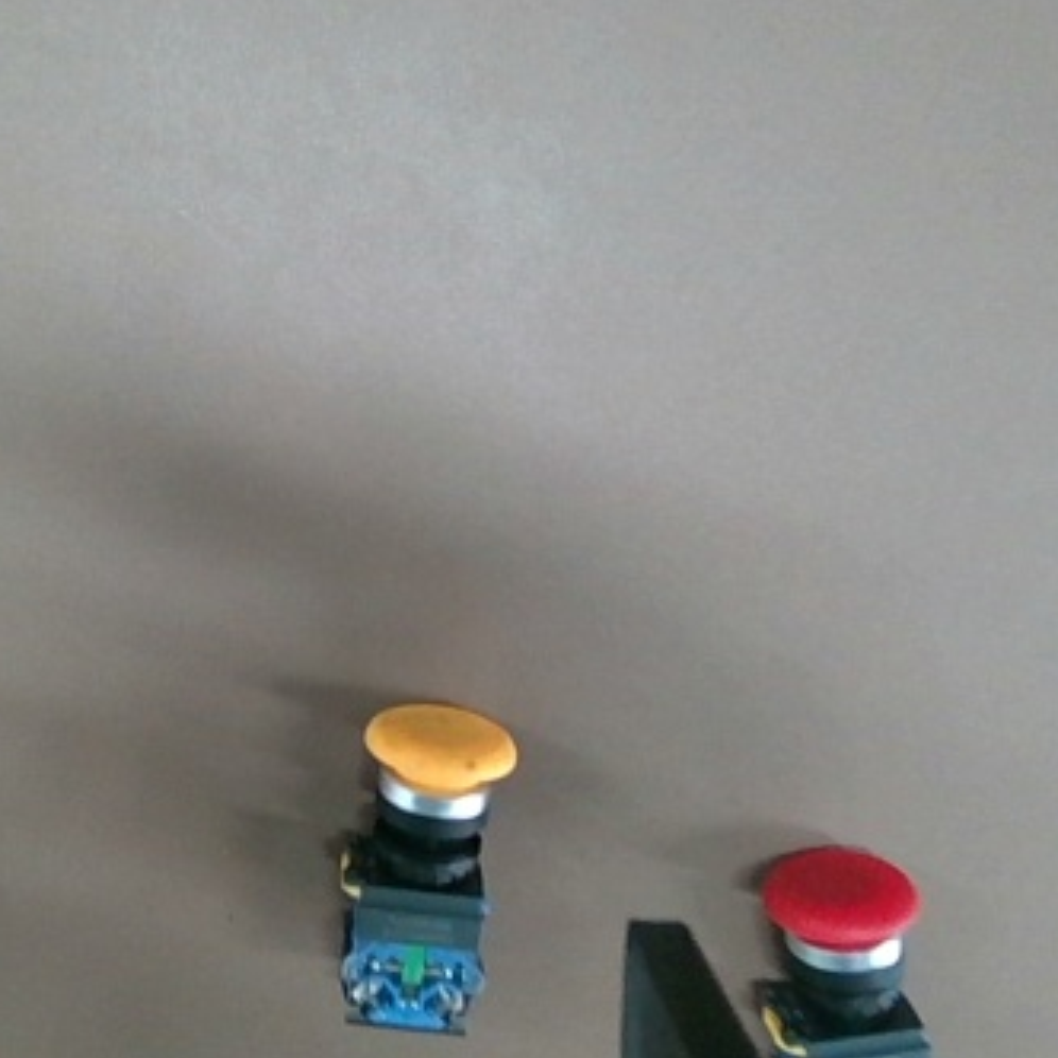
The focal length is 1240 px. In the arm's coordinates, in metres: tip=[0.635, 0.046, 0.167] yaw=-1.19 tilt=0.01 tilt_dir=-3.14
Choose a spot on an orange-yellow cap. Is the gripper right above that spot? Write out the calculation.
Orange-yellow cap: at (444, 750)
Where the gripper would land: (311, 644)
Error right in the picture ≈ 0.034 m
Error up in the picture ≈ -0.021 m
Picture right, in the arm's axes = (cos(yaw), sin(yaw)) = (cos(-1.19), sin(-1.19)) = (0.372, -0.928)
Picture up, in the arm's axes = (-sin(yaw), cos(yaw)) = (0.928, 0.372)
Move = error right × picture right + error up × picture up = 0.034 × (0.372, -0.928) + (-0.021) × (0.928, 0.372) = (-0.007, -0.039) m
Target = tip + move = (0.635, 0.046) + (-0.007, -0.039) = (0.628, 0.007) m
Length of the move = √((-0.007)² + (-0.039)²) = 0.040 m
Lined up (within 0.02 m)? 0.040 ≥ 0.02, so no
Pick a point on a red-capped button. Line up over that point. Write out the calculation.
Red-capped button: at (839, 897)
Where the gripper would land: (311, 644)
Error right in the picture ≈ 0.137 m
Error up in the picture ≈ -0.066 m
Picture right, in the arm's axes = (cos(yaw), sin(yaw)) = (cos(-1.19), sin(-1.19)) = (0.372, -0.928)
Picture up, in the arm's axes = (-sin(yaw), cos(yaw)) = (0.928, 0.372)
Move = error right × picture right + error up × picture up = 0.137 × (0.372, -0.928) + (-0.066) × (0.928, 0.372) = (-0.010, -0.152) m
Target = tip + move = (0.635, 0.046) + (-0.010, -0.152) = (0.625, -0.106) m
Length of the move = √((-0.010)² + (-0.152)²) = 0.152 m
Lined up to begin with (within 0.02 m)? 0.152 ≥ 0.02, so no
